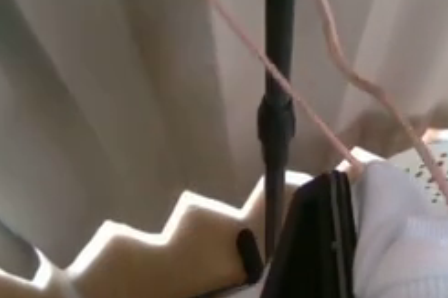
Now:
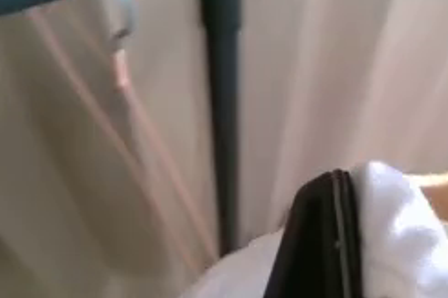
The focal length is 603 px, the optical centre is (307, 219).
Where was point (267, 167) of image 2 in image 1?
[347, 55]
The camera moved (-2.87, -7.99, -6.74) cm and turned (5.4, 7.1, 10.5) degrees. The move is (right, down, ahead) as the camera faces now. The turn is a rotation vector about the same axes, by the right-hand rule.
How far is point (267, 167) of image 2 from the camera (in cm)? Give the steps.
In image 1: (347, 55)
Lens distortion: small
Corrected for the turn = (347, 55) rotated by (-5.4, -7.1, -10.5) degrees = (248, 116)
Disparity in y = 116 − 167 = -51 px
Pixels from centre = 116 − 219 = -103 px
Depth = (focal length × move down − pixels from centre × move ahead) ÷ disparity = (603 × (-7.99) − (-103) × (-6.74)) ÷ (-51) = (-4817.97 − 694.22) ÷ (-51) = -5512.19 ÷ (-51) = 108.1 cm
